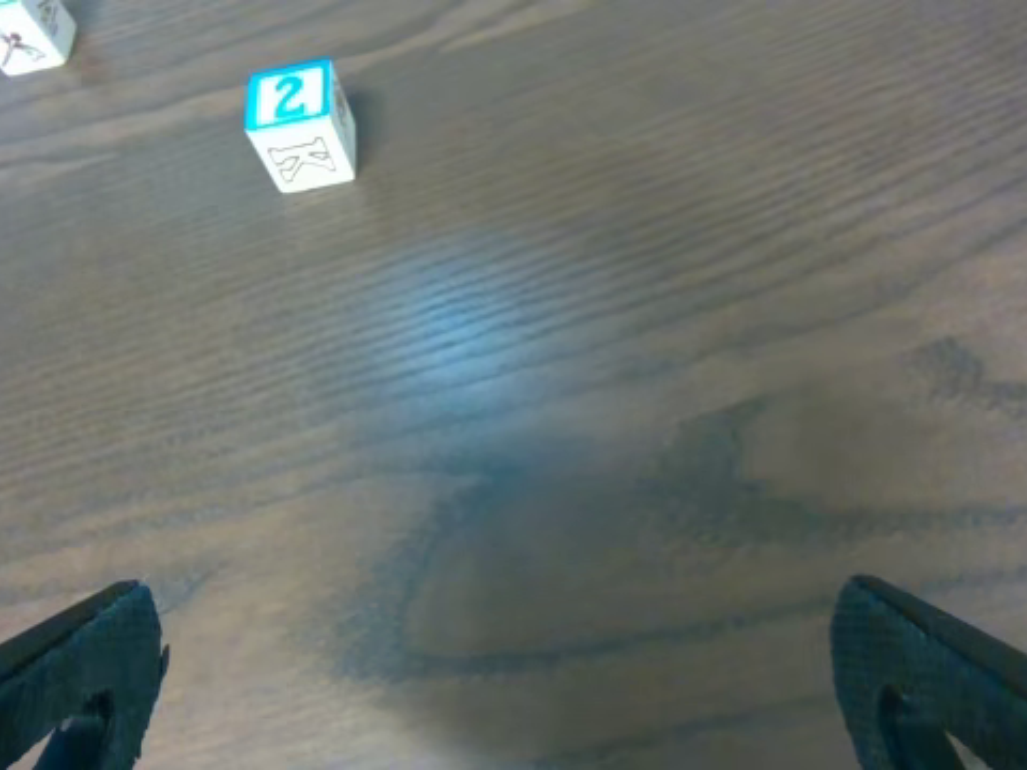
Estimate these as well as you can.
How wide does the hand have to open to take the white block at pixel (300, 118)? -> Around 36 mm across.
